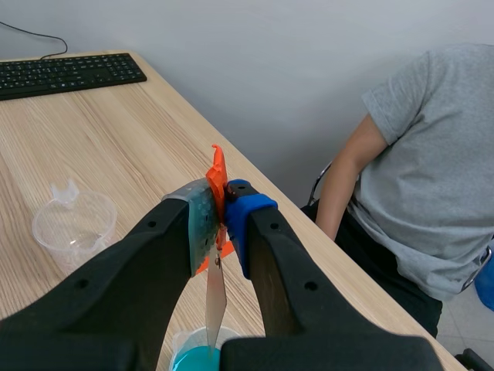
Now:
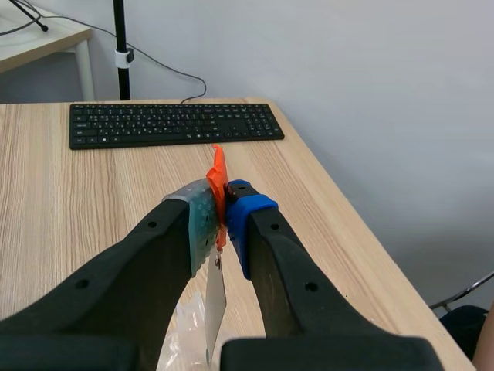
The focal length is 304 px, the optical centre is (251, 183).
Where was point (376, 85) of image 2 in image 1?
[216, 24]
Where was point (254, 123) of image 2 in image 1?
[116, 70]
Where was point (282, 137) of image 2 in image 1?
[145, 79]
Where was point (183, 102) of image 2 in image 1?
[42, 58]
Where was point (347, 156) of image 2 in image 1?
[211, 91]
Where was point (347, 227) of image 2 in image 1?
[205, 137]
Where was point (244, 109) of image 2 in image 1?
[105, 59]
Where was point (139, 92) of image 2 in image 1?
out of view
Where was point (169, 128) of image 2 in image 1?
[31, 81]
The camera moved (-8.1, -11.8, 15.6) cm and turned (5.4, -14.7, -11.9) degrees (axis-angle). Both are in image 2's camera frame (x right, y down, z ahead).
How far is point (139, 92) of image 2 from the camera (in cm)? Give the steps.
Match in image 1: out of view, so can't triangulate
Depth by eye ≈ 89.0 cm
